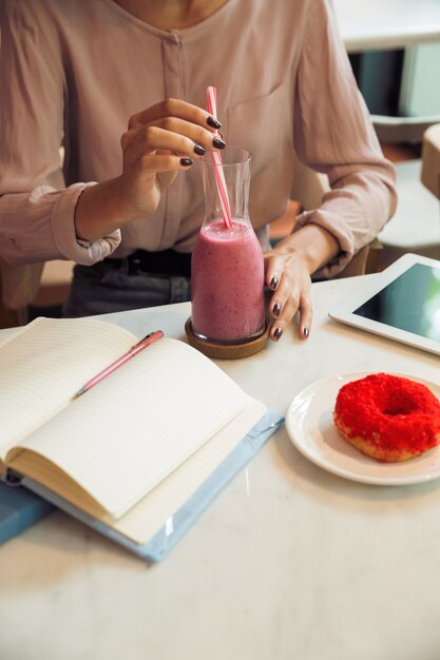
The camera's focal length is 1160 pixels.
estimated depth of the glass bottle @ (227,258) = 1.250 m
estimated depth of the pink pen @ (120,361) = 1.196 m
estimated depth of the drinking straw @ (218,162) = 1.256 m
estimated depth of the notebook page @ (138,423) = 1.092 m
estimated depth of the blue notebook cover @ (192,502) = 1.063 m
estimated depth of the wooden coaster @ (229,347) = 1.269 m
